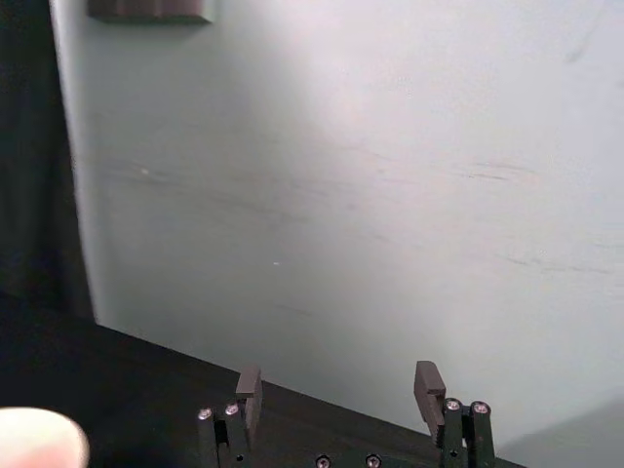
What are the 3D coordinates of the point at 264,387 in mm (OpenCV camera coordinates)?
(-56, 184, 460)

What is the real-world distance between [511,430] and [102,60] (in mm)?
1103

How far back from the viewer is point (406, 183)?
0.665 metres

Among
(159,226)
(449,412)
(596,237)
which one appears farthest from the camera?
(159,226)

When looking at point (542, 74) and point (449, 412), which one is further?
point (542, 74)

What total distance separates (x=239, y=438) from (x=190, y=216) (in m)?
0.744

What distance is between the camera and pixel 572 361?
64.0cm

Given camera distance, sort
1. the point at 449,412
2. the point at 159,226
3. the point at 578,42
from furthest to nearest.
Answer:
the point at 159,226 → the point at 578,42 → the point at 449,412

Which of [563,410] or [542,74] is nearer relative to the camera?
[542,74]

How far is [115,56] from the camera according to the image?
31.61 inches

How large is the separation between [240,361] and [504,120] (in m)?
0.703

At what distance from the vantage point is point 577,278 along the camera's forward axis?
61.1cm

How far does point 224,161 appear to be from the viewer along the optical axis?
2.520ft

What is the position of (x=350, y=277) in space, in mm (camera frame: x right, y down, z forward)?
(74, 81, 732)

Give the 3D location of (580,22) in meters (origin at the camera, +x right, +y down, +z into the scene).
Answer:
(0.383, -0.302, 0.542)

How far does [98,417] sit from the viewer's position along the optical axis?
39.1 cm

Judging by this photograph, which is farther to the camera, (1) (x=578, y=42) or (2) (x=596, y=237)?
(2) (x=596, y=237)

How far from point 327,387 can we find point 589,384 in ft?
1.537

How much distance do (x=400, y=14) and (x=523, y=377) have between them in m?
0.654

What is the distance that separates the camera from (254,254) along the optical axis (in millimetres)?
787

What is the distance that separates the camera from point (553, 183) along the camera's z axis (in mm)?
594

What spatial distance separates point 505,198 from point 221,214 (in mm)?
530

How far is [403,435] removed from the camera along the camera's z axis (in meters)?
0.413
